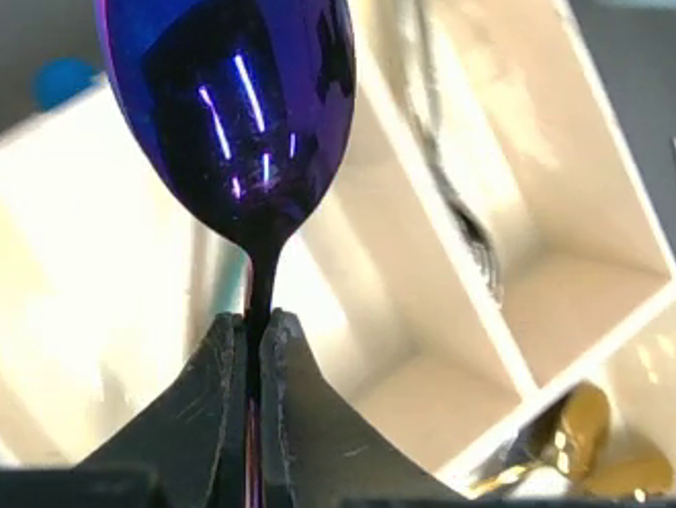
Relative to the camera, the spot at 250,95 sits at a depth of eleven centimetres.
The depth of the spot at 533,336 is thirty-two centimetres.
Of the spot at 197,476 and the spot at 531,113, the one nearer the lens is the spot at 197,476.
